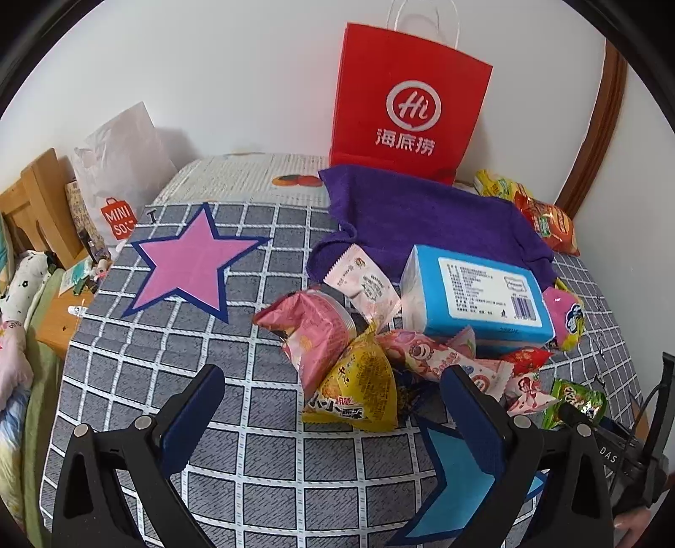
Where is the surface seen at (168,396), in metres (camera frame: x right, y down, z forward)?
(-0.133, 0.084, 0.167)

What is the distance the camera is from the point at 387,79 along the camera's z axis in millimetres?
263

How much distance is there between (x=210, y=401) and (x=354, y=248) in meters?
0.190

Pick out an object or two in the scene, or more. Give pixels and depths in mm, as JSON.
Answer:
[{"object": "yellow triangular snack packet", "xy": [359, 392], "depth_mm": 144}]

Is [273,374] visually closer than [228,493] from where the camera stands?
No

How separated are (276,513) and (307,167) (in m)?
0.488

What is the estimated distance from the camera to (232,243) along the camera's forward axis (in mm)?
285

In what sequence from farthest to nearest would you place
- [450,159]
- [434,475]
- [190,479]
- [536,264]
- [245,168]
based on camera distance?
[245,168] → [450,159] → [536,264] → [434,475] → [190,479]

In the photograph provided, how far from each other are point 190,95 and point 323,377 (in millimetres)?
547

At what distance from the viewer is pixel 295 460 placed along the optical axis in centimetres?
15.4

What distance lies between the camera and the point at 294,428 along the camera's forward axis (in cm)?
17.1

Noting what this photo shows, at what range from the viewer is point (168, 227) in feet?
0.942

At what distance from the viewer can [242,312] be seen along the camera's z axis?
22.9 cm

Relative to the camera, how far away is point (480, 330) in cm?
18.4

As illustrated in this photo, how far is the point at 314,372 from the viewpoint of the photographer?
0.529 feet

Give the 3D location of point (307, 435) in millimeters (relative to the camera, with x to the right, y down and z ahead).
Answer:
(-19, 104, 169)

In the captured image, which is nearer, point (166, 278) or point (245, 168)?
point (166, 278)

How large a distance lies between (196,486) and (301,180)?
1.400ft
